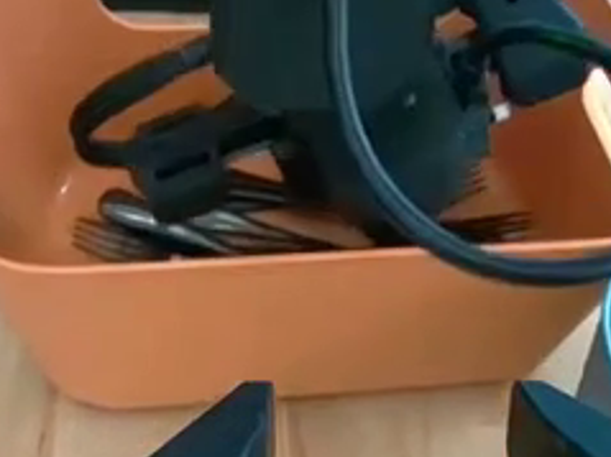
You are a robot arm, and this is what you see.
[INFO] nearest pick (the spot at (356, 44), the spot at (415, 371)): spot at (356, 44)
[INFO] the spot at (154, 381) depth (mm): 326
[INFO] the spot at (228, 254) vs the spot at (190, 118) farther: spot at (228, 254)
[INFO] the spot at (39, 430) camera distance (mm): 344
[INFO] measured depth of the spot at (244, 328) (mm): 296
